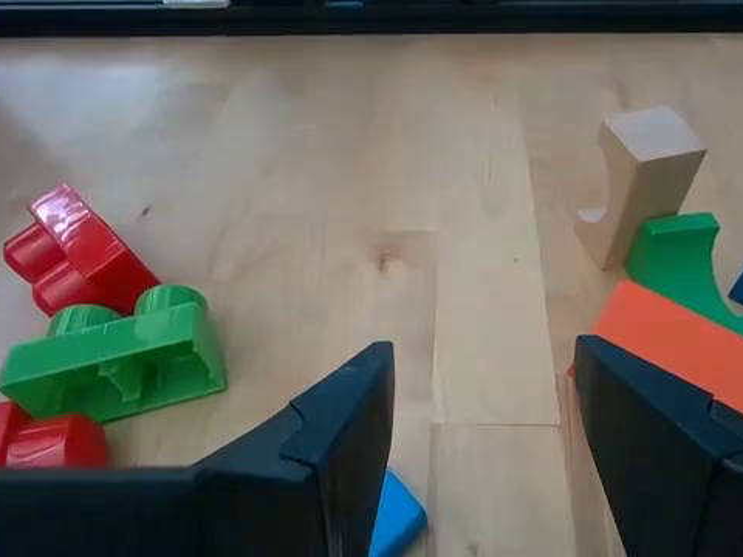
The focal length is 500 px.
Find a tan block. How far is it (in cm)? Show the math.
Location: (641, 177)
Edge pixels: (595, 262), (669, 107)
Apparent size = √((669 - 595)² + (262 - 107)²) = 172 px
True size ≈ 6.9 cm
Depth = focal length · true size / apparent size = 500 · 6.9 / 172 = 20.1 cm
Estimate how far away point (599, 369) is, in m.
0.089
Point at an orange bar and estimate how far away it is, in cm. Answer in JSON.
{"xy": [698, 356], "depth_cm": 15.2}
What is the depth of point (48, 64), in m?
0.356
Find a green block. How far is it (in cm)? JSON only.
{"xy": [116, 348], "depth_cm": 17.0}
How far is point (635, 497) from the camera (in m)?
0.079
